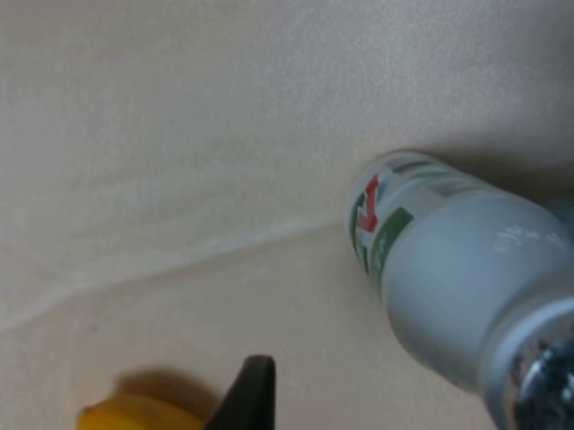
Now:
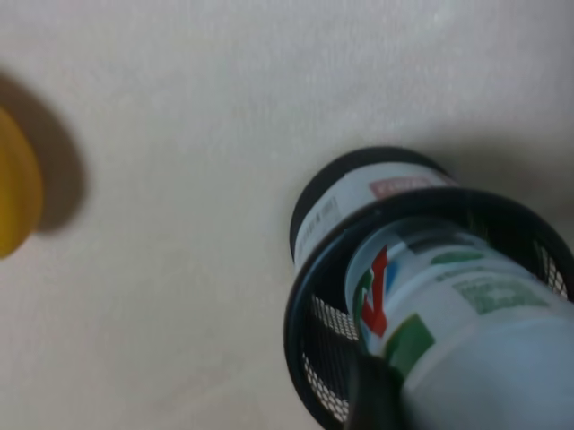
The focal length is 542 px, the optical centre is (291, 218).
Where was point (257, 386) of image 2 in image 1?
out of view
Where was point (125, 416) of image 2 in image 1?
out of view
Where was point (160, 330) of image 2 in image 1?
out of view
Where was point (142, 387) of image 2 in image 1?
out of view
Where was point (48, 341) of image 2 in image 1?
out of view
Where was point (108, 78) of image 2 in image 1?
out of view
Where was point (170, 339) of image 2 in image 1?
out of view
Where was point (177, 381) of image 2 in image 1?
out of view
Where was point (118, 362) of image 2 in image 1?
out of view
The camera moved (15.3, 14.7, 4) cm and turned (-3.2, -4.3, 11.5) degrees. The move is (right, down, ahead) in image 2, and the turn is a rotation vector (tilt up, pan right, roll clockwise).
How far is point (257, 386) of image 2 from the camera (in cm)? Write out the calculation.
Match in image 1: out of view, so can't triangulate
Depth ≈ 27.5 cm
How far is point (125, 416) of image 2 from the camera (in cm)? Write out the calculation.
Match in image 1: out of view, so can't triangulate
Depth ≈ 27.8 cm
